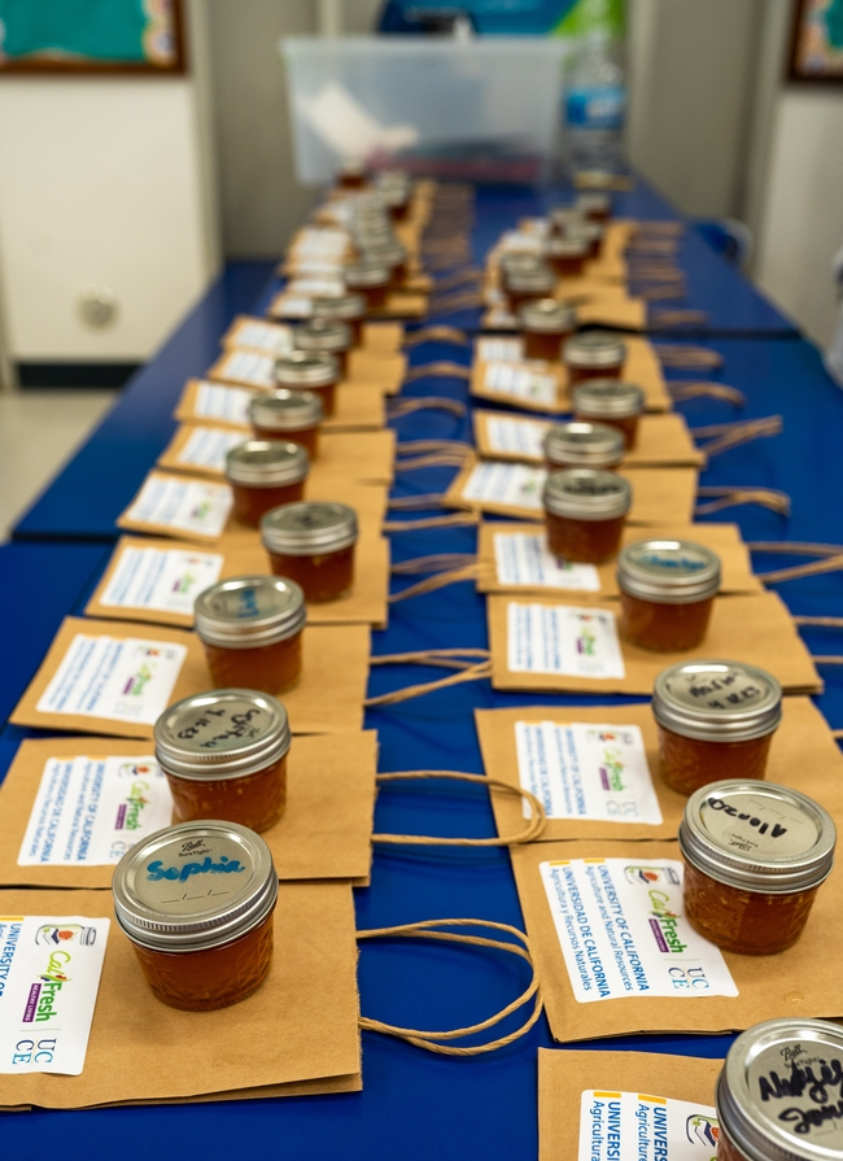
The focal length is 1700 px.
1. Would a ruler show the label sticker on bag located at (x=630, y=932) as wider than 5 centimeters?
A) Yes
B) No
A) Yes
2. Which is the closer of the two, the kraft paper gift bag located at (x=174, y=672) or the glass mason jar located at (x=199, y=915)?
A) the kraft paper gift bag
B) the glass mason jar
B) the glass mason jar
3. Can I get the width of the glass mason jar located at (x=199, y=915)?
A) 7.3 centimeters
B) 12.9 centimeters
A) 7.3 centimeters
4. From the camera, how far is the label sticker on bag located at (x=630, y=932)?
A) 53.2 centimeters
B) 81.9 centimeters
B) 81.9 centimeters
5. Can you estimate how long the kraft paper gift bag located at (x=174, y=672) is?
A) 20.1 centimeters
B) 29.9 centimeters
A) 20.1 centimeters
